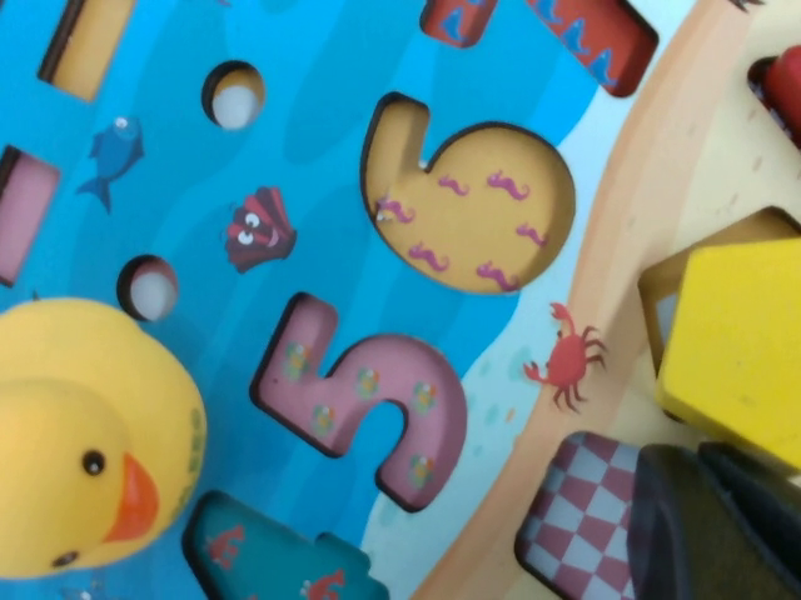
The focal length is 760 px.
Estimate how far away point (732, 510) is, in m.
0.093
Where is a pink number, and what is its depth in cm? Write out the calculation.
Pixel: (396, 369)
Edges: (328, 454), (408, 336)
Size in pixels = √((408 − 328)² + (454 − 336)²) = 143 px
True size ≈ 2.3 cm
Depth = focal length × true size ÷ size in pixels = 760 × 2.3 ÷ 143 = 12.2 cm
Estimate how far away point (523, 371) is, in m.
0.112
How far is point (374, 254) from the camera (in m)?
0.117
